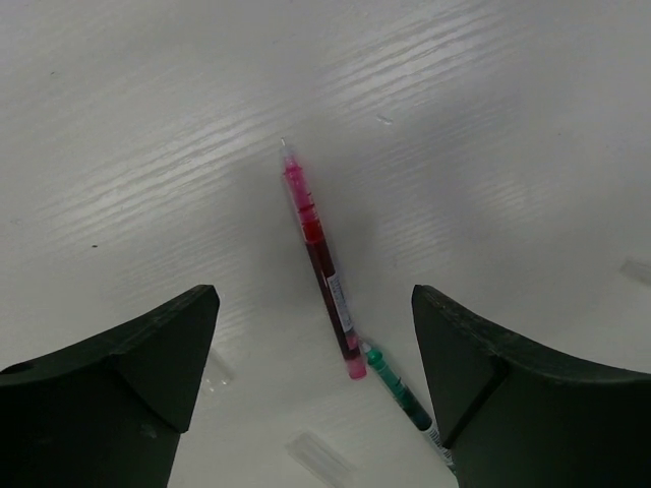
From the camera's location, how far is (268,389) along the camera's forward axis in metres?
0.21

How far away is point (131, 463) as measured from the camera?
89 mm

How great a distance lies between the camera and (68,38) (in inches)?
6.17

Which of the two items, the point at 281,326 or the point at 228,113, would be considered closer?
the point at 228,113

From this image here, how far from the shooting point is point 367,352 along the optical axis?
202 millimetres

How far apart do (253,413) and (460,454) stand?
13.6cm

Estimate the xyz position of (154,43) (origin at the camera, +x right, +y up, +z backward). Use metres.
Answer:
(-0.070, 0.083, -0.159)

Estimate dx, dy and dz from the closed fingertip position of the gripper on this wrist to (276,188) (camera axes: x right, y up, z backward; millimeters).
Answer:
(-17, 43, -28)

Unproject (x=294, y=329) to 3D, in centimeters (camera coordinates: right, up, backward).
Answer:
(-1.7, -4.0, -19.8)

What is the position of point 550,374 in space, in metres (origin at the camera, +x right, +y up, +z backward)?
(0.038, -0.021, -0.067)

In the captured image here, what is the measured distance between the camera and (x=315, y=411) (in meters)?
0.21

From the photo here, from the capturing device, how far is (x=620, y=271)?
19.8 cm

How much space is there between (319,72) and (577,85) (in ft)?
0.37

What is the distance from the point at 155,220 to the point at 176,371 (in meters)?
0.09

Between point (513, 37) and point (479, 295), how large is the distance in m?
0.12

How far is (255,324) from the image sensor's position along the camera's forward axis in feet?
0.65

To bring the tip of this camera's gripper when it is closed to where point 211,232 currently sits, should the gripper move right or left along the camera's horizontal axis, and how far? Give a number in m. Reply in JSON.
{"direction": "left", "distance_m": 0.048}

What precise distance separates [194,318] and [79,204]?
0.09 metres

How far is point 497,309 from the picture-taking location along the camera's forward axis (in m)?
0.20

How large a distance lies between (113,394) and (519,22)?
193 millimetres

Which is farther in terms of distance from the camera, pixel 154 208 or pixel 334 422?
pixel 334 422

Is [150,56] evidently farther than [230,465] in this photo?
No

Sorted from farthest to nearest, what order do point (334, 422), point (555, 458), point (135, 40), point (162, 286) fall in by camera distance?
point (334, 422), point (162, 286), point (135, 40), point (555, 458)

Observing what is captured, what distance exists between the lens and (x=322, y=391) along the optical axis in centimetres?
21.0

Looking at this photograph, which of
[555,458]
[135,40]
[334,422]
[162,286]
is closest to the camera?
[555,458]

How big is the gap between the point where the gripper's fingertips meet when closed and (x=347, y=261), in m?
0.04

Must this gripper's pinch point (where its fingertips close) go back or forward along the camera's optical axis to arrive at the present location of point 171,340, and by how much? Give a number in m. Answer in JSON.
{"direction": "back", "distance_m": 0.039}
